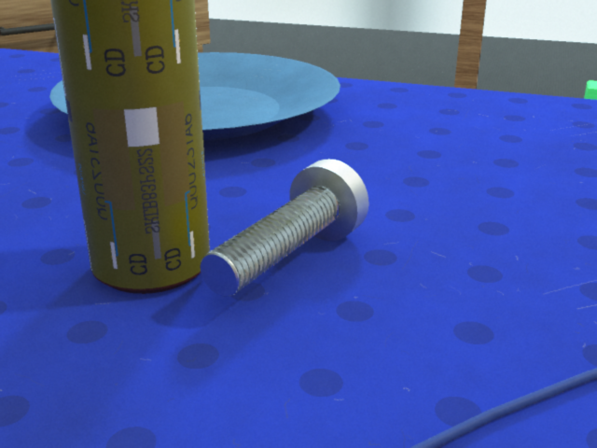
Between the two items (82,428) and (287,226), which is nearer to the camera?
(82,428)

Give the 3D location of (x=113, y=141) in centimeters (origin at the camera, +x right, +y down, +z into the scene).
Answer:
(-7.0, -3.1, 26.5)

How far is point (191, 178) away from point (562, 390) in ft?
0.525

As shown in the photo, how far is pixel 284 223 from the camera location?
300 mm

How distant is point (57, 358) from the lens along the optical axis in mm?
259

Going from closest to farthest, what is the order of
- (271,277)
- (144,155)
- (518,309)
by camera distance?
(144,155)
(518,309)
(271,277)

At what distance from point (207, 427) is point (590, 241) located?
215 millimetres

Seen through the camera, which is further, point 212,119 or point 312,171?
point 212,119

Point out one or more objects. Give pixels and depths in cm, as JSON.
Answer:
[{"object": "bolt", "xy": [290, 226], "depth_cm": 30.3}]

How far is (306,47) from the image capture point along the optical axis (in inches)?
173.09

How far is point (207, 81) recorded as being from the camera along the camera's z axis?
58.4 centimetres

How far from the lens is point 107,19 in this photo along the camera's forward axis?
0.803ft

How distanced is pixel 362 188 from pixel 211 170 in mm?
127

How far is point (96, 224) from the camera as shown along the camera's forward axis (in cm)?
28.6

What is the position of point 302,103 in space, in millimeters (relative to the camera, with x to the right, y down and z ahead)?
(3, -88, 513)

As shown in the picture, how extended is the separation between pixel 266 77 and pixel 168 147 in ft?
1.053

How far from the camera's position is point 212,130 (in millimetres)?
433

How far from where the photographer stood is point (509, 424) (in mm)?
229
